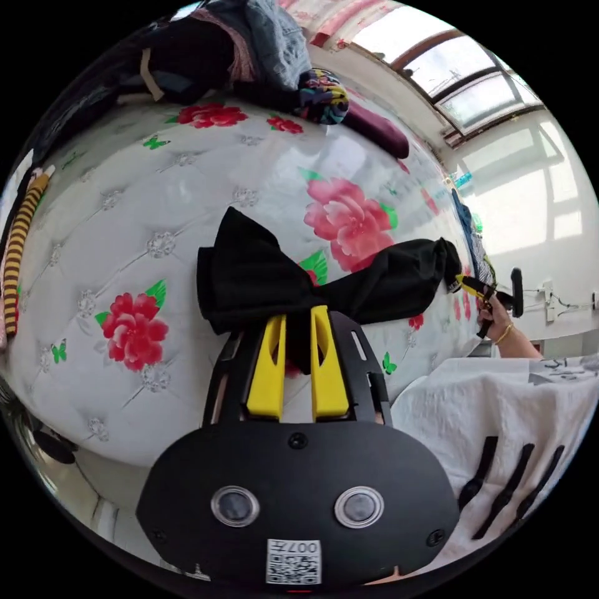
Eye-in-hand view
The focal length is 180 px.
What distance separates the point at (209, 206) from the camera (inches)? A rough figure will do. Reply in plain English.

The z-distance from the camera to the point at (209, 206) is 8 inches.

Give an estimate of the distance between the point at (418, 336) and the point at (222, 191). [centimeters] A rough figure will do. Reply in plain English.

The point at (418, 336) and the point at (222, 191) sit about 45 centimeters from each other.

